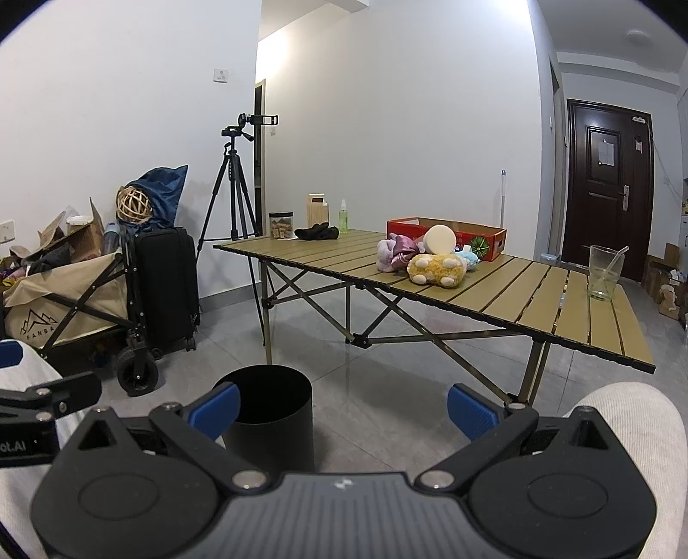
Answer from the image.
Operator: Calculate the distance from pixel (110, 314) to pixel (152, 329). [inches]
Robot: That's roughly 12.2 in.
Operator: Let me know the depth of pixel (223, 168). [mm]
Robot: Approximately 1352 mm.
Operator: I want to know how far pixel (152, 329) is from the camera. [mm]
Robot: Close to 1203 mm.
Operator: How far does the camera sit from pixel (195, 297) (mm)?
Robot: Roughly 1300 mm from the viewpoint.
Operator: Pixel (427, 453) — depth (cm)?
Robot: Somewhere near 80.2 cm.
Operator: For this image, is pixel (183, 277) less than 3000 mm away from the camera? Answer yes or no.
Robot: yes
